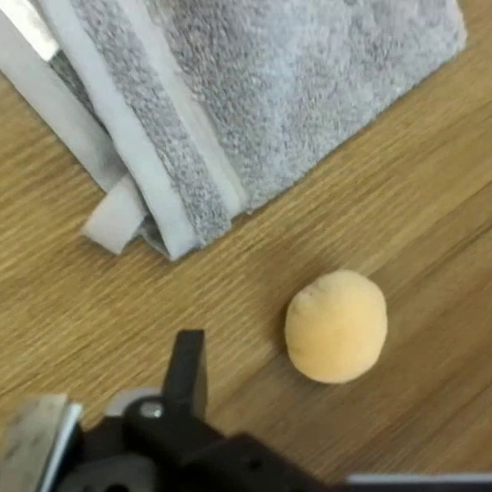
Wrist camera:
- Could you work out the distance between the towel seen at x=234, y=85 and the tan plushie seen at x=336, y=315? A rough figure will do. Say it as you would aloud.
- Eleven centimetres
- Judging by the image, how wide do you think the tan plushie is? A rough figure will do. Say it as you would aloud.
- Five centimetres
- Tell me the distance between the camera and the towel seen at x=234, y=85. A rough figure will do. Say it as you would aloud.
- Twenty-two centimetres
